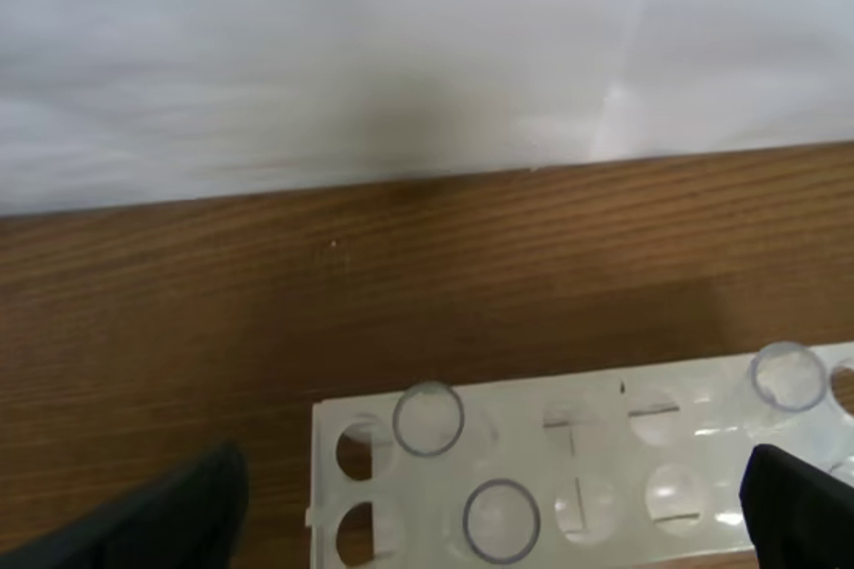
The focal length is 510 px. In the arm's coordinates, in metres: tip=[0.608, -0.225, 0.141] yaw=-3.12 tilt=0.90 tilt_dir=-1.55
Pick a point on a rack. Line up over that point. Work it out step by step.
Rack: pixel (631, 460)
Spot straight below the gripper: (492, 494)
Gap right in the picture: about 0.040 m
Gap up in the picture: about 0.010 m
Picture right, in the arm's axes = (cos(yaw), sin(yaw)) = (cos(-3.12), sin(-3.12)) = (-1.000, -0.022)
Picture up, in the arm's axes = (-sin(yaw), cos(yaw)) = (0.022, -1.000)
Move = gap right * picture right + gap up * picture up = 0.040 * (-1.000, -0.022) + 0.010 * (0.022, -1.000) = (-0.040, -0.011) m
Target = tip + move = (0.608, -0.225) + (-0.040, -0.011) = (0.568, -0.236) m
Length of the move = sqrt((-0.040)^2 + (-0.011)^2) = 0.041 m
Lined up before moving (within 0.02 m)? 0.041 >= 0.02, so no
